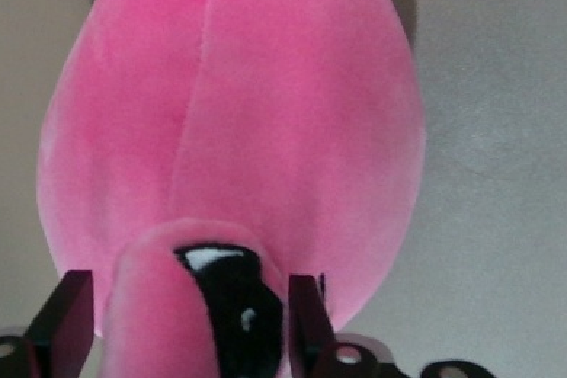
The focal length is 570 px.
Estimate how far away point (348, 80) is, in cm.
16.5
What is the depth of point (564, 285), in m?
0.280
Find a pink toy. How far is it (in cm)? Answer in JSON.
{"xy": [234, 127], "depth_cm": 15.1}
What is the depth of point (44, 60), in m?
0.311
